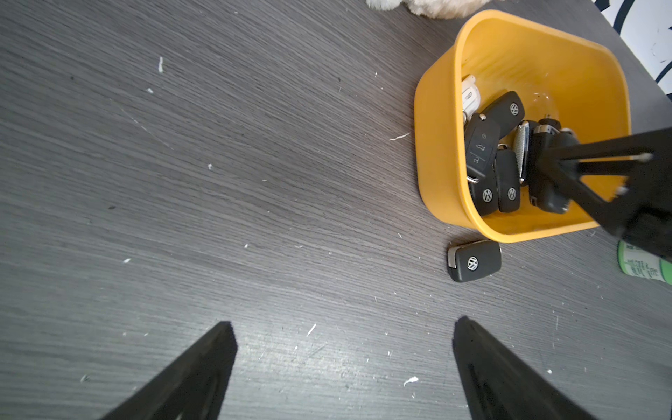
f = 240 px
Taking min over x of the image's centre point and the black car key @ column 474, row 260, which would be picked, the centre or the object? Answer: The centre.
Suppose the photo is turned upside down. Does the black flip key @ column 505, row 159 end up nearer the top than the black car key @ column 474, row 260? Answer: No.
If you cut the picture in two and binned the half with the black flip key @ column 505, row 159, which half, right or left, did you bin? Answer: Right.
